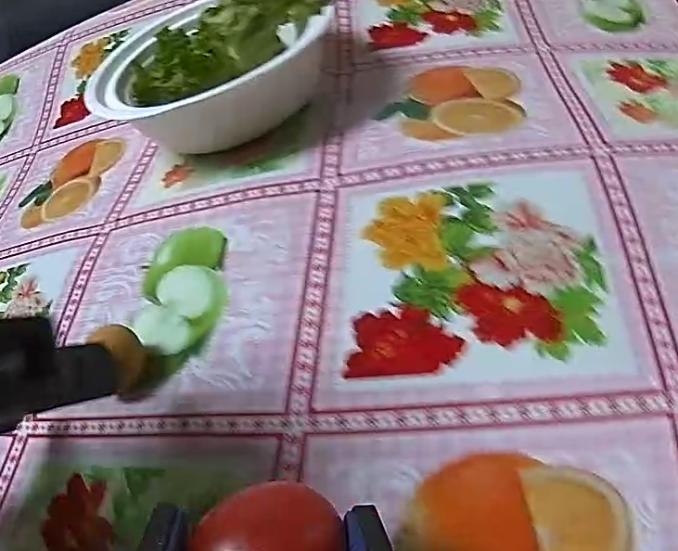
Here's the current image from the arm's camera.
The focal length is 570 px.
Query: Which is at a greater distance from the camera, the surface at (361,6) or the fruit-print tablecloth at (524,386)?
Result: The surface at (361,6)
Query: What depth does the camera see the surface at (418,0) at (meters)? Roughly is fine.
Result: 0.37 m
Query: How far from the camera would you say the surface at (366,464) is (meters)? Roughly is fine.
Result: 0.16 m
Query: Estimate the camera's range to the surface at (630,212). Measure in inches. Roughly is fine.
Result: 8 in
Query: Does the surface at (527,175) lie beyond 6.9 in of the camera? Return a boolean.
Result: True
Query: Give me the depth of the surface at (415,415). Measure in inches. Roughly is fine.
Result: 7 in
